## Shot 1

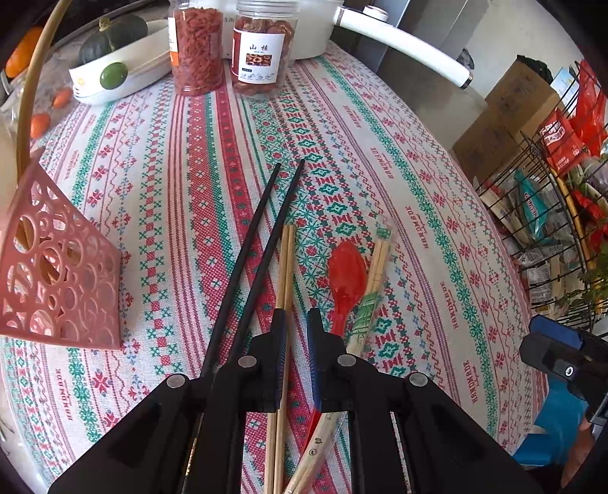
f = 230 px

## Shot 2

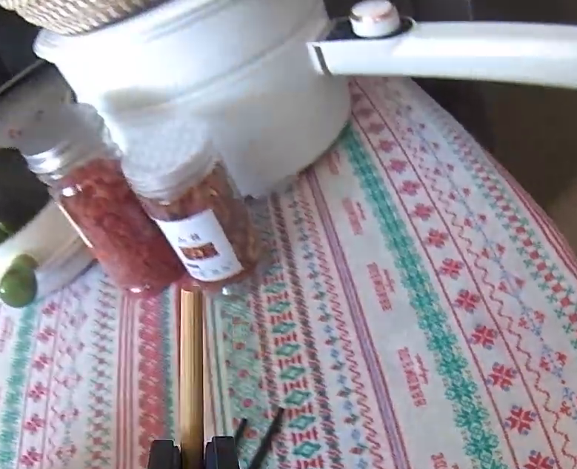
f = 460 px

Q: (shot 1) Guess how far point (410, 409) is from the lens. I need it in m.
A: 0.054
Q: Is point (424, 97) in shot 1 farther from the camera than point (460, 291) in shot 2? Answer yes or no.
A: yes
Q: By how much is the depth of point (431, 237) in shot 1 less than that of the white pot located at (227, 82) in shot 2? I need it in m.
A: 0.193
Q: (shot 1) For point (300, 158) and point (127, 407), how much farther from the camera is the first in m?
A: 0.093
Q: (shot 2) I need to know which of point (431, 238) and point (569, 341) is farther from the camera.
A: point (431, 238)
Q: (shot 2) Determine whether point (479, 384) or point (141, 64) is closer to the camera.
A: point (479, 384)
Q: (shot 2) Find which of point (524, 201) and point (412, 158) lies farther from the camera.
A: point (412, 158)
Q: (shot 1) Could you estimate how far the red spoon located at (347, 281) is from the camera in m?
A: 0.148
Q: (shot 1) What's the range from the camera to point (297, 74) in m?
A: 0.246
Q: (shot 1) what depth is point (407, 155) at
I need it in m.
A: 0.218
